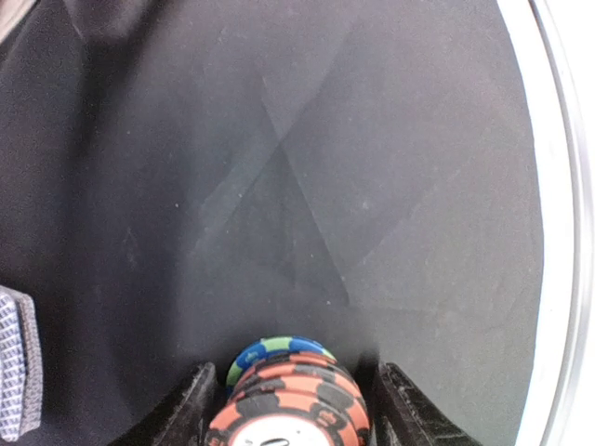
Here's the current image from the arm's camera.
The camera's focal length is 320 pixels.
**Question:** Is the arm lined up on the blue poker chip, give or take 0.031 metres?
**Answer:** Yep.

